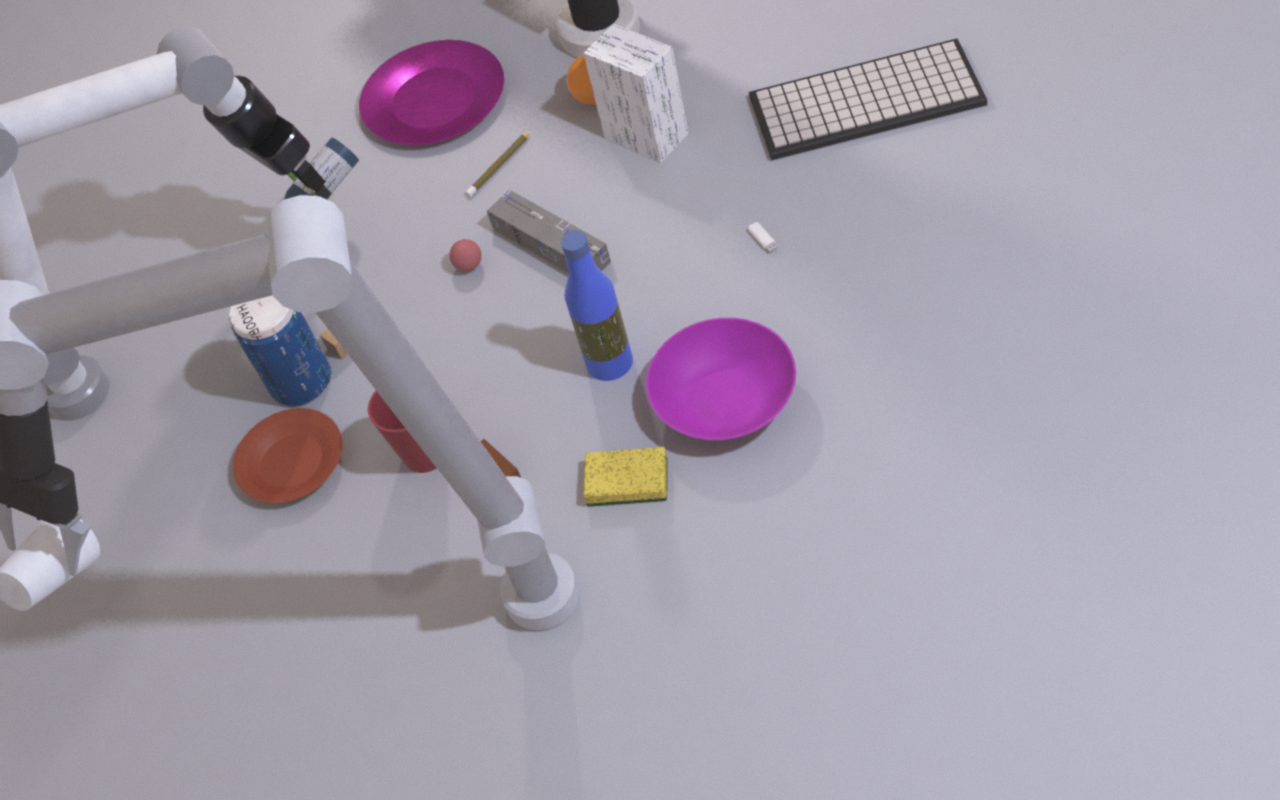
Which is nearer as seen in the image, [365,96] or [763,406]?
[763,406]

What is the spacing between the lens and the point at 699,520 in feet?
5.89

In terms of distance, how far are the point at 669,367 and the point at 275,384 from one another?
0.50 meters

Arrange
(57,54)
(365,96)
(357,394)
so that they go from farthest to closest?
(57,54)
(365,96)
(357,394)

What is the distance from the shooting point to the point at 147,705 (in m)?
1.77

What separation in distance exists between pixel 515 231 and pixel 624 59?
0.876 ft

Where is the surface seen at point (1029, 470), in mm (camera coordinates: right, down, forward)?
(442, 80, 1764)

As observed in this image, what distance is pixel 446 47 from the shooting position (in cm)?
233.1

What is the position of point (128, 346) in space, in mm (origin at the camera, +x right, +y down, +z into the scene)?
(-691, -72, 2100)

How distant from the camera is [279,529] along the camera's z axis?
188.4 cm

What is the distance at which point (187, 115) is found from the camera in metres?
2.36

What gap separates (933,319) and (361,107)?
0.92 m

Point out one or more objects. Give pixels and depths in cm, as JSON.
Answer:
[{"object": "sponge", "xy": [625, 476], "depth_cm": 181.8}, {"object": "jar", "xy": [281, 350], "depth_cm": 190.0}]

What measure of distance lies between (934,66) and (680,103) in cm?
35.5

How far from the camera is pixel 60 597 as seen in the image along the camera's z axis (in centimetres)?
187.8

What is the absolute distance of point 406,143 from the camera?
2.22 m

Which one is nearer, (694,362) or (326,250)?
(326,250)

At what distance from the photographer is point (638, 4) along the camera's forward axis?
2339mm
